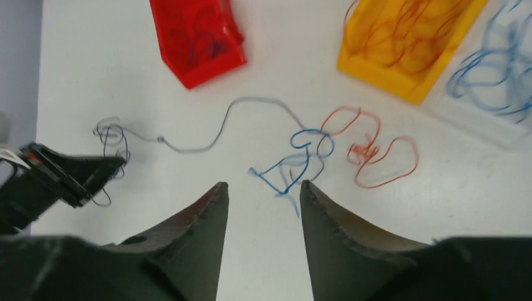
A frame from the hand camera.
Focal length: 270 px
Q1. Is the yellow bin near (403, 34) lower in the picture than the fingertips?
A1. no

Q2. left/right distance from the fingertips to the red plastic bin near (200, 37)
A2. 12.1 centimeters to the left

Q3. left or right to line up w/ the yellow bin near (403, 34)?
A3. right

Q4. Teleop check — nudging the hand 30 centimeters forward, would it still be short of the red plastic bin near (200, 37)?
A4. yes

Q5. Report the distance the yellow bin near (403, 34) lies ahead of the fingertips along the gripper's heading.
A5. 28.3 centimeters

